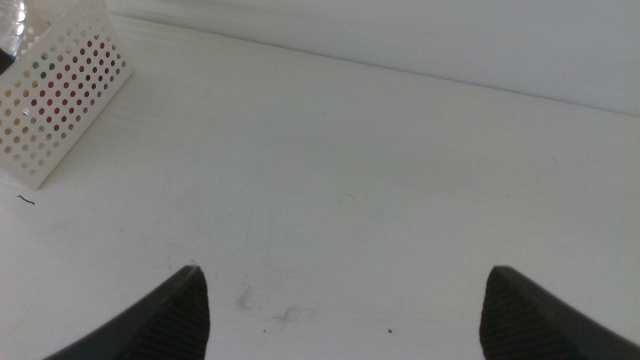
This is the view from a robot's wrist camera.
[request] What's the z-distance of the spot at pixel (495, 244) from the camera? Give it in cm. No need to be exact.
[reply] 48cm.
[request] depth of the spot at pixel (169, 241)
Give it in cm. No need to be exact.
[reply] 51cm.
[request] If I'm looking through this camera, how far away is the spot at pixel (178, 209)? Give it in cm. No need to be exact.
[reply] 54cm.
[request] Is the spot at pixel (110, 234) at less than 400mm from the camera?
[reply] Nope.
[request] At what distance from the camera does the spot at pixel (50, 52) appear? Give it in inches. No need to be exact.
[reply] 21in.
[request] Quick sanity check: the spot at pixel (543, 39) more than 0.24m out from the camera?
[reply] Yep.
